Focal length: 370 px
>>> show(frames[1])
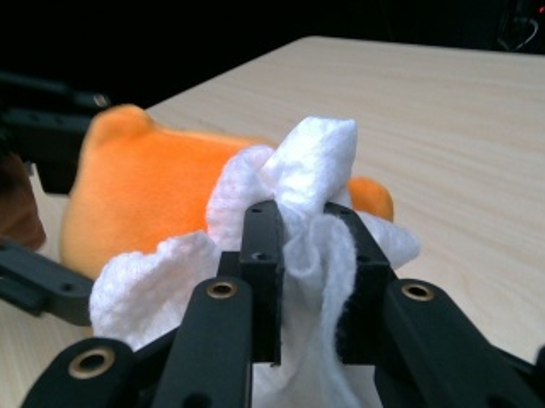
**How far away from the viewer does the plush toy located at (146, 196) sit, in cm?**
About 12.7 cm

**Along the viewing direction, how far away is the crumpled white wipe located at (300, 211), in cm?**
About 9.6 cm

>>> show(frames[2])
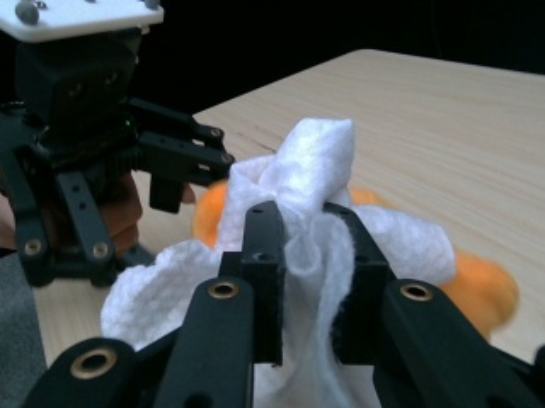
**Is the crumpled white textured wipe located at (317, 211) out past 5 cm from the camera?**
Yes

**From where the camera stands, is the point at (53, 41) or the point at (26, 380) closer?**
The point at (53, 41)

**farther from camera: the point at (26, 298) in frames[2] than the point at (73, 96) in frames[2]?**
Yes

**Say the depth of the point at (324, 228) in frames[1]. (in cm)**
About 8.8 cm

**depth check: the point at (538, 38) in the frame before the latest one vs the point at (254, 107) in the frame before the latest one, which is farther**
The point at (538, 38) in the frame before the latest one

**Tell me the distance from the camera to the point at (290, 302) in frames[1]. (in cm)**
About 8.3 cm

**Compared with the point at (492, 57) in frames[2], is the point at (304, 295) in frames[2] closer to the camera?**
Yes

